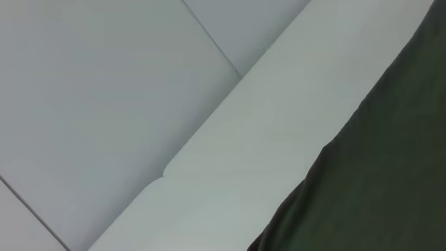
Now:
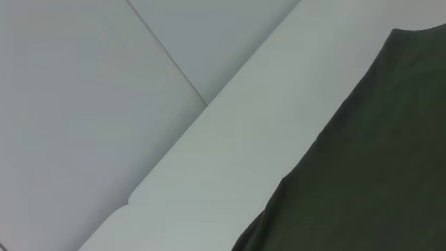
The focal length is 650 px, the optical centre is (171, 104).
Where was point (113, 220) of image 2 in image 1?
[148, 192]
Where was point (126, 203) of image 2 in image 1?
[161, 175]
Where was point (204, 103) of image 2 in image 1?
[238, 76]
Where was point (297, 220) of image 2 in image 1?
[340, 188]
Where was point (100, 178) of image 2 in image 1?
[134, 150]
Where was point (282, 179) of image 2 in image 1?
[323, 148]
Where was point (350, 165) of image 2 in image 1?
[395, 132]
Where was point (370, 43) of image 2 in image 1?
[412, 10]
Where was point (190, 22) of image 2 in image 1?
out of view
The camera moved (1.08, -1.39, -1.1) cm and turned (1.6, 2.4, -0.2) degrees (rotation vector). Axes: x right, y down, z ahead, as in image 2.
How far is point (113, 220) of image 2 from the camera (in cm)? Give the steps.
Same point in image 1: (148, 192)
Lens distortion: small
Corrected for the turn = (148, 192) rotated by (-1.6, -2.4, 0.2) degrees = (120, 211)
Disparity in y = 211 - 220 = -9 px, too small to triangulate
Depth by eye: about 91.3 cm
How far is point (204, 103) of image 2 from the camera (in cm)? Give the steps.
Same point in image 1: (238, 76)
Lens distortion: small
Corrected for the turn = (238, 76) rotated by (-1.6, -2.4, 0.2) degrees = (211, 94)
Disparity in y = 94 - 103 = -9 px, too small to triangulate
Depth by eye: about 106.5 cm
